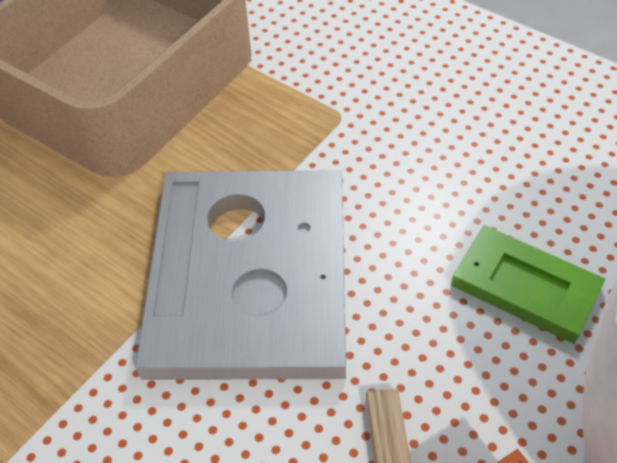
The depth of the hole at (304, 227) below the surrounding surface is 0.4 centimeters.
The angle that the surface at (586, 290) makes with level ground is 0 deg.
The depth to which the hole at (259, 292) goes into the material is 0.6 centimeters.
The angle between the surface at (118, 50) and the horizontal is 0 deg.
